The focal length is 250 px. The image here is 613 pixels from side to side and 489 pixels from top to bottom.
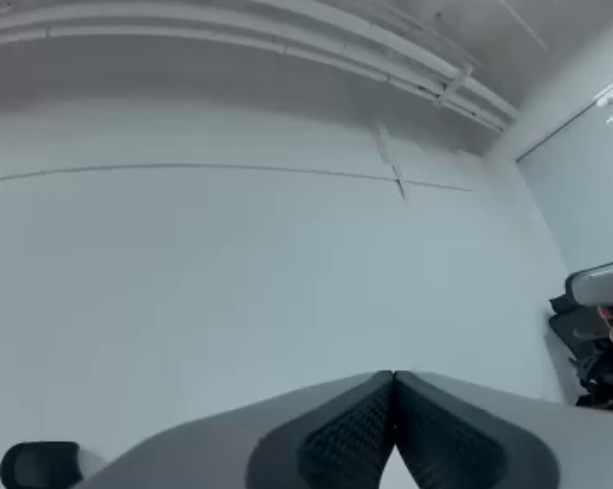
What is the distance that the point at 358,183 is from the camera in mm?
1337

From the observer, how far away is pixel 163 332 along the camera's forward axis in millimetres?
863

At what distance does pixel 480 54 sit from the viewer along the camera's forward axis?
1764mm

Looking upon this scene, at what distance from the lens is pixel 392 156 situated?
150.5 centimetres

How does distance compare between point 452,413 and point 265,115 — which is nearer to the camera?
point 452,413

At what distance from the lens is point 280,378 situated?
88.7 cm

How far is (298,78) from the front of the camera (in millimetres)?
1589

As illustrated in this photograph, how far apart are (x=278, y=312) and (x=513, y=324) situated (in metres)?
1.468

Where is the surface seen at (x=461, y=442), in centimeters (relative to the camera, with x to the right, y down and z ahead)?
(3.9, 5.8, 5.2)

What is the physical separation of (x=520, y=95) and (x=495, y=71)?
38.9 centimetres

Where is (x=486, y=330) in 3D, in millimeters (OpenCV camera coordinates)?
(1000, 515, 1166)

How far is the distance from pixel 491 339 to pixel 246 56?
93.00 inches

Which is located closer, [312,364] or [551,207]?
[312,364]

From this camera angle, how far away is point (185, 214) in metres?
1.038

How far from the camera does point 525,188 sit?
5.385ft

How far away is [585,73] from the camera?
936mm

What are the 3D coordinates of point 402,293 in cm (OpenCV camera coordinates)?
(44.2, 23.8, 113.6)

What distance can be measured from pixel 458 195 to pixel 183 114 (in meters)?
1.741

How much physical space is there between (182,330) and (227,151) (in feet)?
2.560

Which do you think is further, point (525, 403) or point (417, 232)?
point (417, 232)

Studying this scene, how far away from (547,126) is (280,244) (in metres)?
2.202
